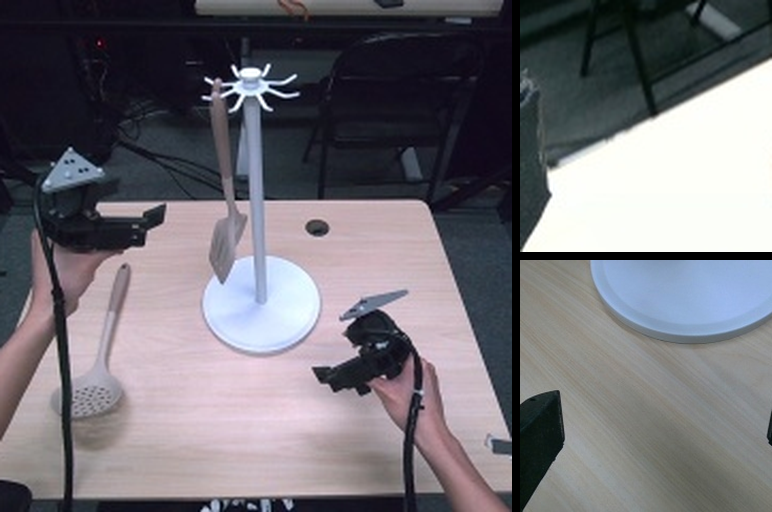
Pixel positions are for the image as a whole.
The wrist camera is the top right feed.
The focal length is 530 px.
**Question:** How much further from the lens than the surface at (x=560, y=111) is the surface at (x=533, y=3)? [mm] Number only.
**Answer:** 496

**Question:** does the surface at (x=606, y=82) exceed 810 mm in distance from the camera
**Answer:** Yes.

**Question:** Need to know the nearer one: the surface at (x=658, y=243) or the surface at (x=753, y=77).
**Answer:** surface at (x=658, y=243)

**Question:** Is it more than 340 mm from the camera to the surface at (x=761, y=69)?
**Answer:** Yes.

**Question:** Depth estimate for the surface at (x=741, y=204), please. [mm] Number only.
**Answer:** 454

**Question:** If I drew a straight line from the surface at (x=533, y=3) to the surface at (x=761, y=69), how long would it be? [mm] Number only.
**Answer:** 1679

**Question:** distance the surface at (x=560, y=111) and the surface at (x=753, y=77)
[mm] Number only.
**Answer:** 1104

